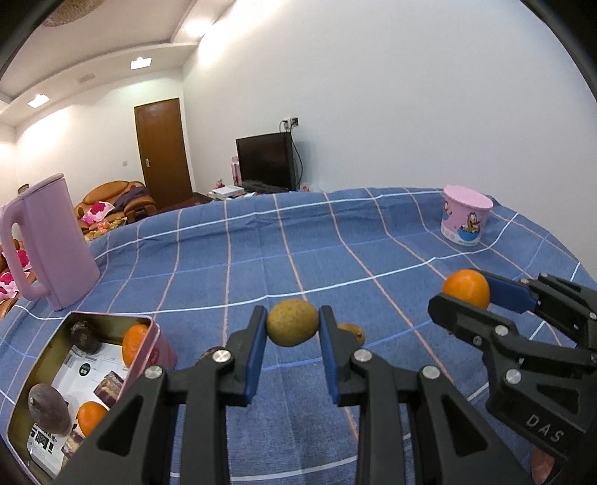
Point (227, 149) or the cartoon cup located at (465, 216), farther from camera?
Farther: point (227, 149)
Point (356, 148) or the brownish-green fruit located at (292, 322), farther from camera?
Farther: point (356, 148)
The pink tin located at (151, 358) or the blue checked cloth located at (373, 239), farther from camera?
Farther: the blue checked cloth
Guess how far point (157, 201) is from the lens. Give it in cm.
Point (157, 201) sits about 360.2 centimeters away.
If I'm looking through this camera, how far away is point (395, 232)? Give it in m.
0.374 meters.
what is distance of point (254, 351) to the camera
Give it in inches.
Depth: 3.3 inches.
